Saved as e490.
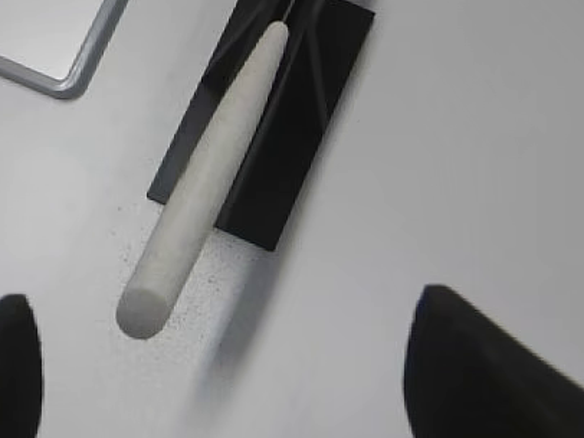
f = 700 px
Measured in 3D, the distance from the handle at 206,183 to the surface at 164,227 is 0.8 in.
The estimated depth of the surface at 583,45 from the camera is 17.1 in.
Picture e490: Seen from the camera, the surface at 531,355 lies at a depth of 3.9 in.
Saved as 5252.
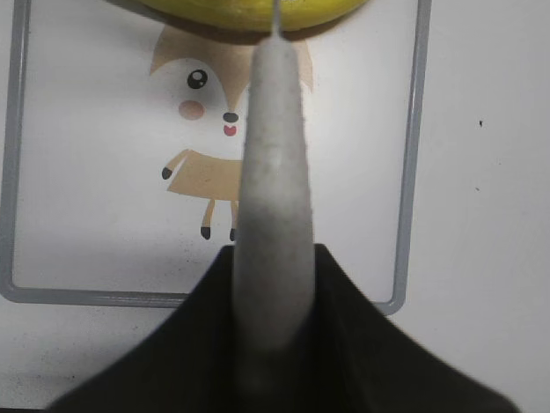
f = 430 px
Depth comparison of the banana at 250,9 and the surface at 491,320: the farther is the surface at 491,320.
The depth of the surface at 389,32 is 9.6 in.
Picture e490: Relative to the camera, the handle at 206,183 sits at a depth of 9.8 in.
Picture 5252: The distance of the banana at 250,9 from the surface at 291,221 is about 6.1 in.
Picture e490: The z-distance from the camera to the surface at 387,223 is 15.9 in.
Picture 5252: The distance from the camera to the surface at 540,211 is 10.3 in.
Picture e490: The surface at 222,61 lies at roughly 15.4 in from the camera.
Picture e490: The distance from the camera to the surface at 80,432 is 14.5 in.
